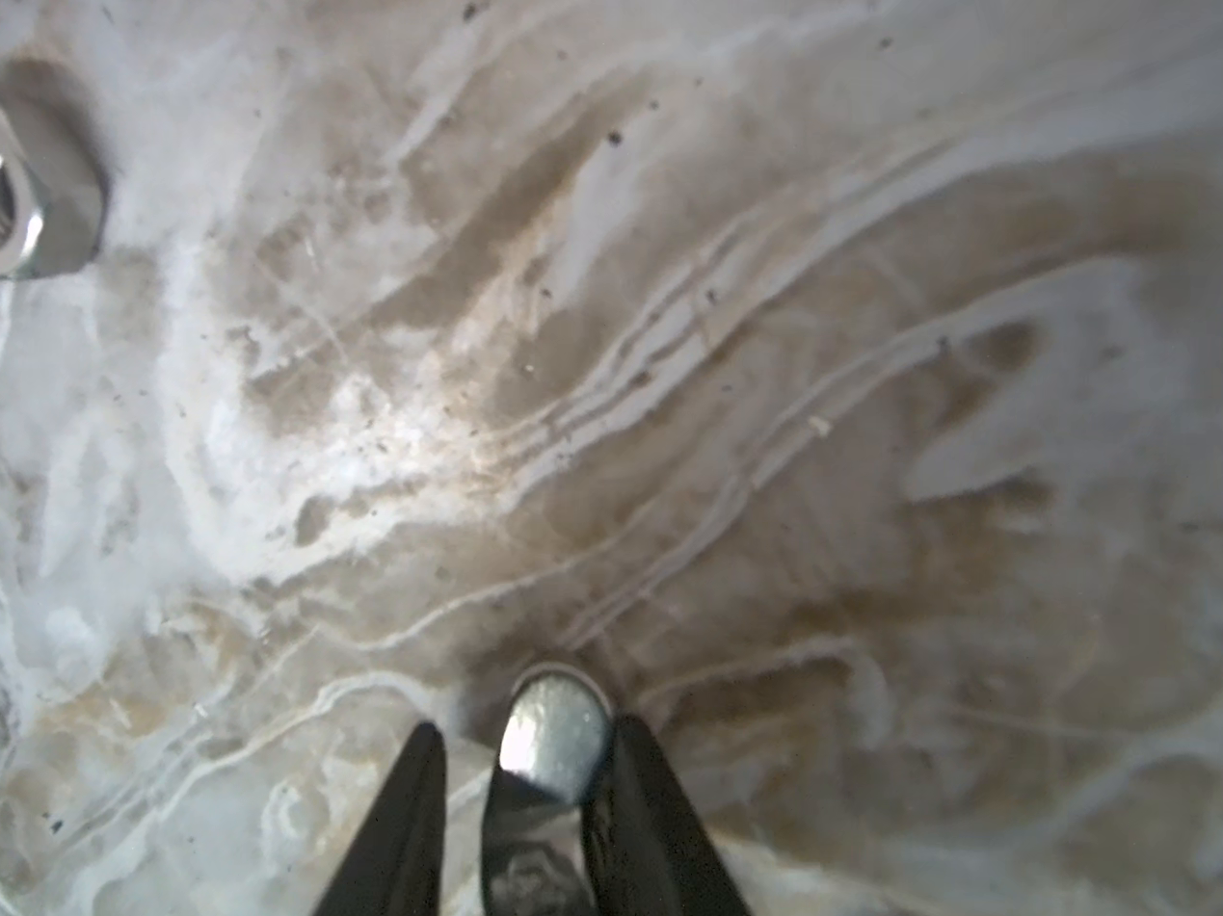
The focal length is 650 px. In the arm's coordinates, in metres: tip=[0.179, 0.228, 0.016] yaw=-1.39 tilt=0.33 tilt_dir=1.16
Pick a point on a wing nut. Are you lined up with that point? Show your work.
Wing nut: at (553, 753)
Going straight down, the gripper lands at: (532, 756)
Error right in the picture ≈ 0.002 m
Error up in the picture ≈ 0.001 m
Picture right, in the arm's axes = (cos(yaw), sin(yaw)) = (cos(-1.39), sin(-1.39)) = (0.180, -0.984)
Picture up, in the arm's axes = (-sin(yaw), cos(yaw)) = (0.984, 0.180)
Move = error right · picture right + error up · picture up = 0.002 · (0.180, -0.984) + 0.001 · (0.984, 0.180) = (0.001, -0.002) m
Goal = tip + move = (0.179, 0.228) + (0.001, -0.002) = (0.180, 0.226) m
Length of the move = √(0.001² + (-0.002)²) = 0.002 m
Lined up (within 0.02 m)? 0.002 < 0.02, so yes
